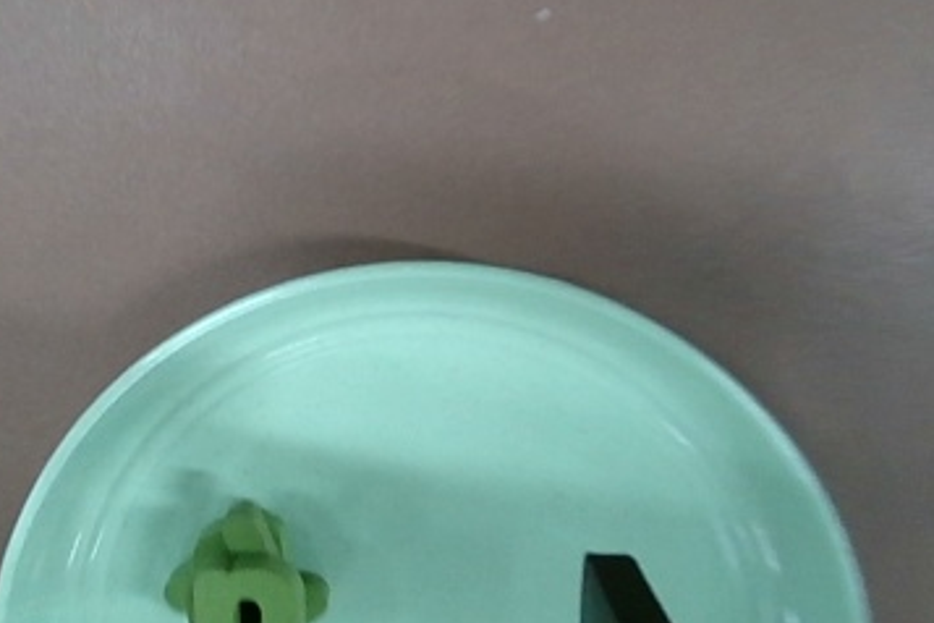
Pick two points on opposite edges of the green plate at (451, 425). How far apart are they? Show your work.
True span ≈ 18.6 cm
Edge pixels: (9, 552), (848, 552)
Span in the image = 848 - 9 = 839 px
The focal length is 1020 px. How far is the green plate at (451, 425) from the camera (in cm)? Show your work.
Depth = focal length * true span / span in the image = 1020 * 18.6 / 839 = 22.6 cm
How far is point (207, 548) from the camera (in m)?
0.230
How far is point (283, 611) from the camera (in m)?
0.222
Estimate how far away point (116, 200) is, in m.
0.247
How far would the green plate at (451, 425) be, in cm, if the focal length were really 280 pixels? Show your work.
Depth = focal length * true span / span in the image = 280 * 18.6 / 839 = 6.2 cm
